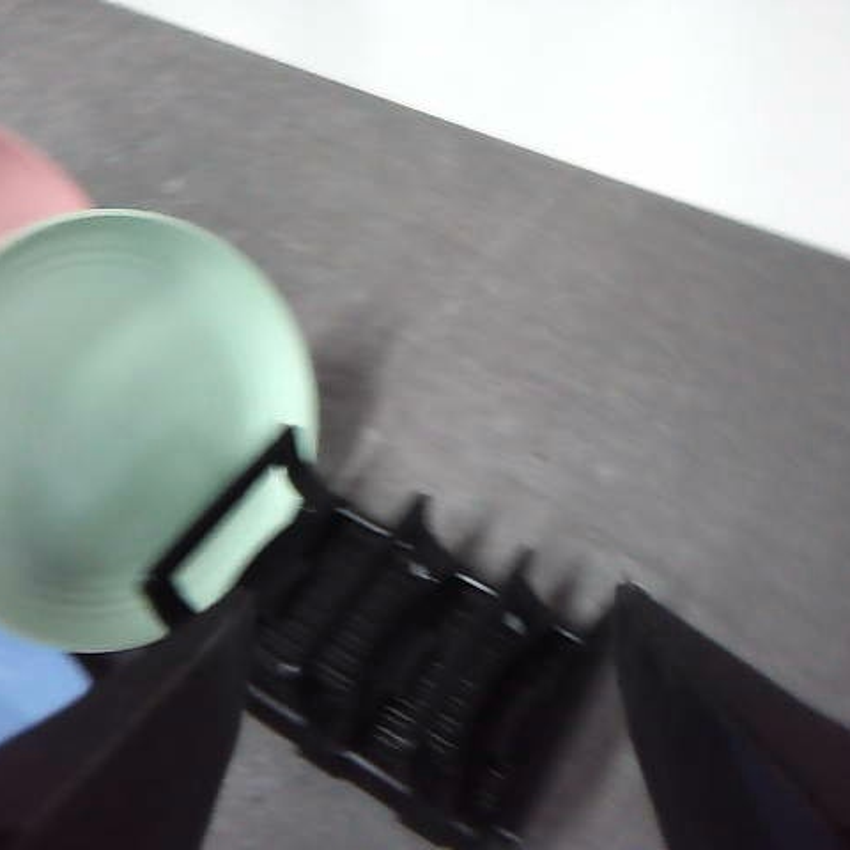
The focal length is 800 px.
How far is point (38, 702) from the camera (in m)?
0.36
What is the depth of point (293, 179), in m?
0.64
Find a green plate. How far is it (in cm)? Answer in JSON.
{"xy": [110, 362], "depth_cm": 38.2}
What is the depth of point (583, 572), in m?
0.43
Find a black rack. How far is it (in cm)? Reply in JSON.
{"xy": [390, 645], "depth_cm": 37.7}
